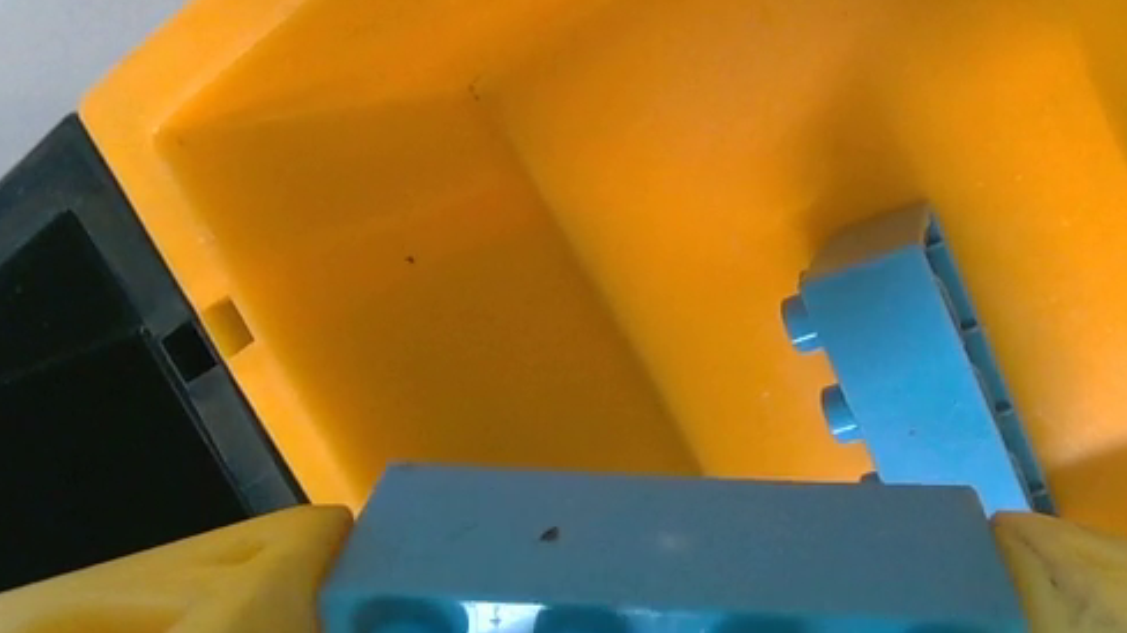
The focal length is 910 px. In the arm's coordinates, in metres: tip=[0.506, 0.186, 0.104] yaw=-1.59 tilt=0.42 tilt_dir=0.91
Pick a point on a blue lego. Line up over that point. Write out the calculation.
Blue lego: at (673, 590)
Going straight down, the gripper lands at: (671, 555)
Error right in the picture ≈ 0.005 m
Error up in the picture ≈ 0.005 m (measured parallel to the ground, though from here the point appears below the landing spot)
Picture right, in the arm's axes = (cos(yaw), sin(yaw)) = (cos(-1.59), sin(-1.59)) = (-0.019, -1.000)
Picture up, in the arm's axes = (-sin(yaw), cos(yaw)) = (1.000, -0.019)
Move = error right × picture right + error up × picture up = 0.005 × (-0.019, -1.000) + 0.005 × (1.000, -0.019) = (0.005, -0.005) m
Goal = tip + move = (0.506, 0.186) + (0.005, -0.005) = (0.511, 0.181) m
Length of the move = √(0.005² + (-0.005)²) = 0.007 m
Lined up to begin with (within 0.02 m)? 0.007 < 0.02, so yes
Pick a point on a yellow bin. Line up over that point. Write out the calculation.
Yellow bin: at (617, 24)
Going straight down, the gripper lands at: (671, 555)
Error right in the picture ≈ -0.039 m
Error up in the picture ≈ 0.053 m
Picture right, in the arm's axes = (cos(yaw), sin(yaw)) = (cos(-1.59), sin(-1.59)) = (-0.019, -1.000)
Picture up, in the arm's axes = (-sin(yaw), cos(yaw)) = (1.000, -0.019)
Move = error right × picture right + error up × picture up = -0.039 × (-0.019, -1.000) + 0.053 × (1.000, -0.019) = (0.054, 0.038) m
Goal = tip + move = (0.506, 0.186) + (0.054, 0.038) = (0.560, 0.224) m
Length of the move = √(0.054² + 0.038²) = 0.066 m
Lined up to begin with (within 0.02 m)? 0.066 ≥ 0.02, so no
